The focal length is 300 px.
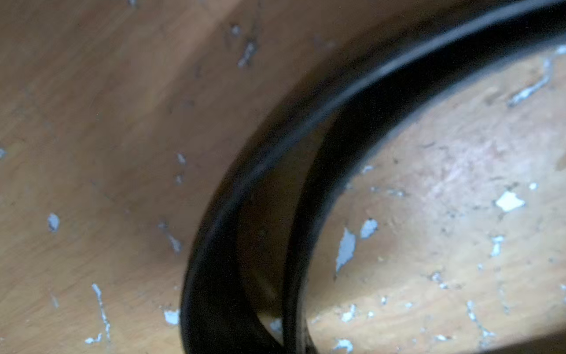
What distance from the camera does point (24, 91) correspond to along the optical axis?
8.1 cm

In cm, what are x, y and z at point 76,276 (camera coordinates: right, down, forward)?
(-7.7, 3.5, 10.8)

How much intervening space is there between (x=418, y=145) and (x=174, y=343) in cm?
11.4

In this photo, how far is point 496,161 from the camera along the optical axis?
7.4cm

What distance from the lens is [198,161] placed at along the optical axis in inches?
3.27

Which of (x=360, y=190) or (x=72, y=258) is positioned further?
(x=72, y=258)

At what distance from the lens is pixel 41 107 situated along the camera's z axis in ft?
0.27

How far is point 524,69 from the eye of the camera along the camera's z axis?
66 mm

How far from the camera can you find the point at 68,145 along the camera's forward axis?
0.283 feet

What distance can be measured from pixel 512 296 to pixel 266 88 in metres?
0.09

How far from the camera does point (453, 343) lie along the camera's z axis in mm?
99

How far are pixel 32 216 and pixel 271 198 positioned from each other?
0.08 m

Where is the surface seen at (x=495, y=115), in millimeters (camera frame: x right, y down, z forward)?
(50, -13, 70)

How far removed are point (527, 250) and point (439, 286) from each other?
1.00 inches

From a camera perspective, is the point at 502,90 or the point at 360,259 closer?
the point at 502,90

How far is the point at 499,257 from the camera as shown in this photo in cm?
8.5

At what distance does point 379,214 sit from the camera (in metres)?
0.08

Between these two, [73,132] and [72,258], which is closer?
[73,132]

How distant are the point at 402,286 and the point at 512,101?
0.06 meters

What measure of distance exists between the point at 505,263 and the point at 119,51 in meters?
0.12

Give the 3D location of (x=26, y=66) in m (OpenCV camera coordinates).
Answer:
(-0.067, -0.027, 0.078)
